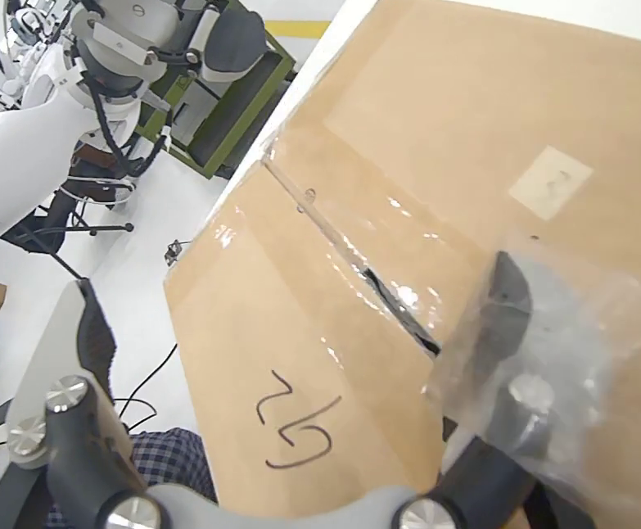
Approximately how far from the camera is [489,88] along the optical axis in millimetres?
155

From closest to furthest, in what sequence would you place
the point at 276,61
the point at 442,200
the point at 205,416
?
1. the point at 442,200
2. the point at 205,416
3. the point at 276,61

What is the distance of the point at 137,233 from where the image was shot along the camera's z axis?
2.24 metres

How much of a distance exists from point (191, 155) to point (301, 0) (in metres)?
1.03

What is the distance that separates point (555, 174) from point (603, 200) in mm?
17

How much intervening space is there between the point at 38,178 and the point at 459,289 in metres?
0.38

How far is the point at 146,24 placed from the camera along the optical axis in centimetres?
26.2

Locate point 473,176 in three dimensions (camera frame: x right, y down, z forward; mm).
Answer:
(57, -33, 148)

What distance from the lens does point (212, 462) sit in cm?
18.5

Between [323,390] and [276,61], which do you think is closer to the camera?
[323,390]

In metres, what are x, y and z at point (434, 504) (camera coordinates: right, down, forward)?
(0.017, 0.036, 0.059)

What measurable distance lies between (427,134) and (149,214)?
7.678 feet

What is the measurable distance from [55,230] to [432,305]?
8.305ft

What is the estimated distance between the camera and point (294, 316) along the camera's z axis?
0.609 ft

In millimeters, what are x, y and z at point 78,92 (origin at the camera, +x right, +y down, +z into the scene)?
(-203, -144, 309)

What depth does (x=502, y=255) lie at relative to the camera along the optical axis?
0.321 feet

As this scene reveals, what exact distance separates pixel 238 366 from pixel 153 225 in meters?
2.17

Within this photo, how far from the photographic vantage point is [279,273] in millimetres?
203

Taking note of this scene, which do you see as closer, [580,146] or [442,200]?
[580,146]

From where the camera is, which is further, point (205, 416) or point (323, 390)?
point (205, 416)

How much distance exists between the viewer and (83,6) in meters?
0.24

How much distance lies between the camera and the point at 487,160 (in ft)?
0.48

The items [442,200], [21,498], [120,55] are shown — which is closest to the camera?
[21,498]
